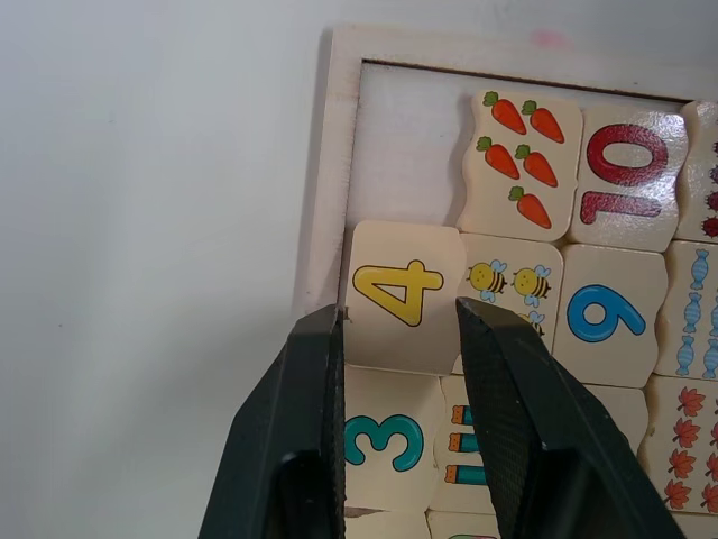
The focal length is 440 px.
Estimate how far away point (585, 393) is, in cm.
6.5
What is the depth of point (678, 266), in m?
0.113
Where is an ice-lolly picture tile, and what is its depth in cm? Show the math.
Pixel: (407, 268)
Endpoints: (398, 369), (410, 225)
Size in the image = sqrt((410 - 398)^2 + (369 - 225)^2) = 144 px
Actual size: about 3.4 cm
Distance from the camera = focal length * actual size / size in the image = 440 * 3.4 / 144 = 10.4 cm
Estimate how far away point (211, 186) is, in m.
0.112
